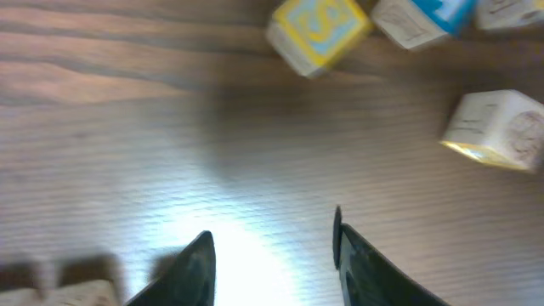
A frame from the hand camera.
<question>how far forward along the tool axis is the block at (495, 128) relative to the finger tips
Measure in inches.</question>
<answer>Approximately 2.1 in.</answer>
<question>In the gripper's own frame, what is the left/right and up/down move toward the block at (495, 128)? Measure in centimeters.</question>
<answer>Go 10.8 cm right and 2.7 cm up.</answer>
